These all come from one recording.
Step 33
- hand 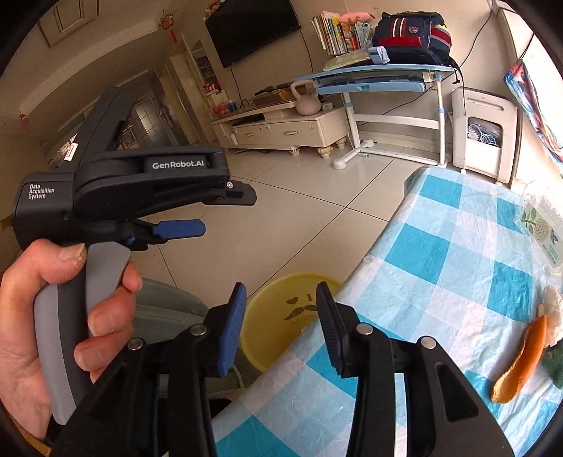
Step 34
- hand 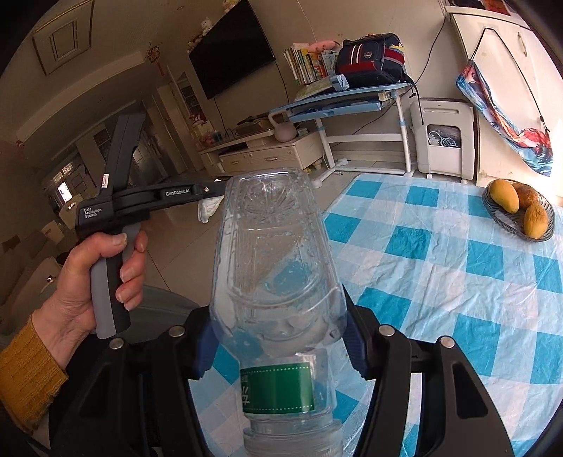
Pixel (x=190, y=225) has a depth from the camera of 171.7 centimeters.
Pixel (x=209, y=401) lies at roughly 16.2 centimeters from the camera.
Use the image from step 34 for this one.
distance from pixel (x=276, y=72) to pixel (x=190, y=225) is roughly 150.2 centimeters
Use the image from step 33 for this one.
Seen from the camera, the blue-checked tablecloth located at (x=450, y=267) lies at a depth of 15.0 centimeters.
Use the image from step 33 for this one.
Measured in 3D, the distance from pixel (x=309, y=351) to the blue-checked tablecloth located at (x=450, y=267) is 14.4 centimeters.
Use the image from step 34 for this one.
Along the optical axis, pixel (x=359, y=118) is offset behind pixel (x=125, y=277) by 112.9 centimeters.
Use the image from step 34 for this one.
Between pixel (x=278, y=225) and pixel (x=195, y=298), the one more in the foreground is pixel (x=278, y=225).
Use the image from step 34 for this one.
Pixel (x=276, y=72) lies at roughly 143.3 centimeters from the camera.
